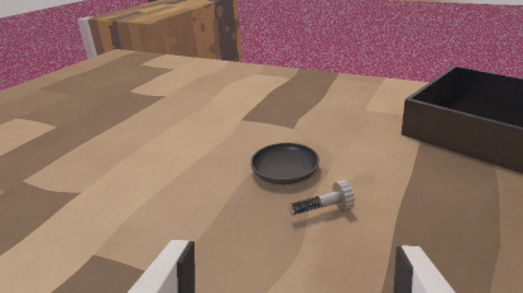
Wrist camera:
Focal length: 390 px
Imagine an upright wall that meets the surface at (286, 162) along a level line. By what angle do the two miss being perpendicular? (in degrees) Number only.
0
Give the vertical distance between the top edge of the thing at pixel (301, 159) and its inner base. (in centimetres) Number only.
0.7
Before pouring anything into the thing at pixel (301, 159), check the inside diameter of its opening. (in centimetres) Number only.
4.8
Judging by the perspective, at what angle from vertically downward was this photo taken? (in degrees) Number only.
60
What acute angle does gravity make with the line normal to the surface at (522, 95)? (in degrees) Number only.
90
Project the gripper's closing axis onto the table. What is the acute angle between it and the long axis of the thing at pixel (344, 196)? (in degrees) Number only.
22
